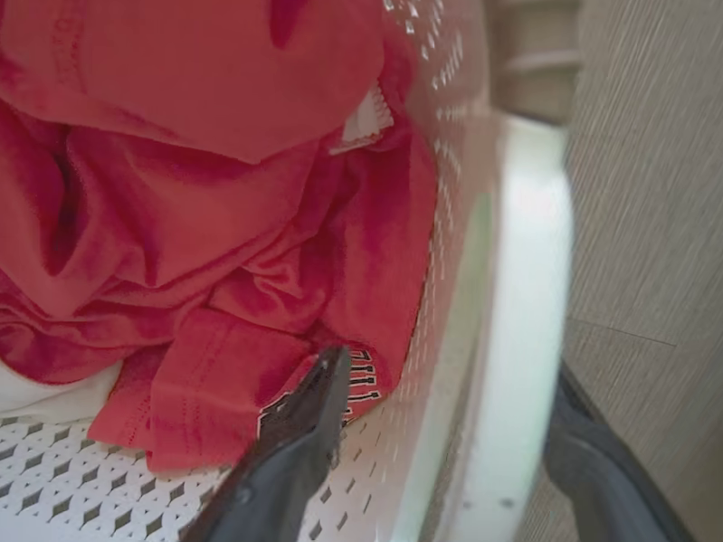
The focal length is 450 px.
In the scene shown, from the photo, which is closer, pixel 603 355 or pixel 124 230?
pixel 124 230

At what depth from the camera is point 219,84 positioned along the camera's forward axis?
9.4 centimetres

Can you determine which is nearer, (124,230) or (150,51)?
(150,51)

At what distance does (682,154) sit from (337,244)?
15.6 centimetres

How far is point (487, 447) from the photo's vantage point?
0.056 m

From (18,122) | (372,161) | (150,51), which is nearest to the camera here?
(150,51)

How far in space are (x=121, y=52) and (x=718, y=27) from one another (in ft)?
0.678

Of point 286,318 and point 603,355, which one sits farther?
point 603,355

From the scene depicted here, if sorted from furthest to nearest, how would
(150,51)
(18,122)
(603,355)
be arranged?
(603,355) → (18,122) → (150,51)

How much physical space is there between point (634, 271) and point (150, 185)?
0.671ft

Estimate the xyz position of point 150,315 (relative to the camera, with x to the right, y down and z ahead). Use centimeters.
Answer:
(-8.0, 1.7, 18.5)

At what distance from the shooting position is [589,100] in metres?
0.182

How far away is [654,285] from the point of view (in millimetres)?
201

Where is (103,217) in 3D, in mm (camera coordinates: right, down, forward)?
(-78, -16, 150)

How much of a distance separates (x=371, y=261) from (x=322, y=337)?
4.2 cm

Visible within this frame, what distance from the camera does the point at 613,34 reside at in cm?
17.1

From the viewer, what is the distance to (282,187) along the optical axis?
144mm

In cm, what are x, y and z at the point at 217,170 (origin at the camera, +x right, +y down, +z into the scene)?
(-4.1, -2.9, 13.9)

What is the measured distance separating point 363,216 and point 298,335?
0.186ft

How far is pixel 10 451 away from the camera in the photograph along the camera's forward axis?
178mm

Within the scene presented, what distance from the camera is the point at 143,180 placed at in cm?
14.4

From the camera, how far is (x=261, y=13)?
0.084 meters

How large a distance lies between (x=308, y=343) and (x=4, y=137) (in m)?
0.114
